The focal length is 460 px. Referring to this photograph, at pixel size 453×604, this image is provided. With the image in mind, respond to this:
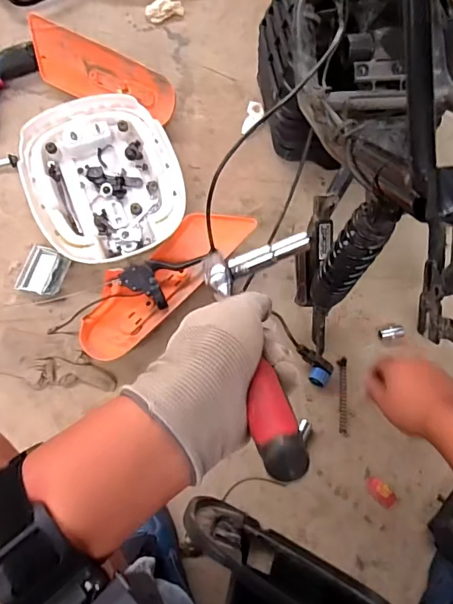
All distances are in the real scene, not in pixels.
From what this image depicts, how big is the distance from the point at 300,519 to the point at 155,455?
0.527m

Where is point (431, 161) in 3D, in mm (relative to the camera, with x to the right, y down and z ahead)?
(142, -97, 320)

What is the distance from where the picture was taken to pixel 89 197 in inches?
34.09

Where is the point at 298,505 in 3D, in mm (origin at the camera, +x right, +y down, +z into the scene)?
(109, 306, 684)

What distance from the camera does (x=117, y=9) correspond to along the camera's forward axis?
108.4cm

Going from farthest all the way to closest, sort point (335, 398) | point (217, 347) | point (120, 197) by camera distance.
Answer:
point (120, 197), point (335, 398), point (217, 347)

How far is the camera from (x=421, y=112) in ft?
1.059

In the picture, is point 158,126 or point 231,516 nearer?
point 231,516

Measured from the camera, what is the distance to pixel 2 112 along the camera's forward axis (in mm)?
963

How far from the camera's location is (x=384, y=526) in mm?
674

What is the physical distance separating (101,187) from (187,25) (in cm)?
50.7

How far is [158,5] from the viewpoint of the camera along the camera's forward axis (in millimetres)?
1070

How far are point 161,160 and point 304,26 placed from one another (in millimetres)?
350

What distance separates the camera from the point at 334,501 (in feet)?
2.252

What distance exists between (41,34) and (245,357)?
3.181 ft

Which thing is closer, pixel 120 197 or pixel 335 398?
pixel 335 398

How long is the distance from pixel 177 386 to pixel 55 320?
23.61 inches

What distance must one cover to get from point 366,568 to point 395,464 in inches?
6.03

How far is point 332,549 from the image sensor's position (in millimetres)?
663

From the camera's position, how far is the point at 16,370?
0.740 meters

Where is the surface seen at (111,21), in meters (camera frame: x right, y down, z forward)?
(-0.267, -0.648, 1.066)

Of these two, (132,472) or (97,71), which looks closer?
(132,472)

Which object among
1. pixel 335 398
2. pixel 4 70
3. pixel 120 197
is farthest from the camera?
pixel 4 70
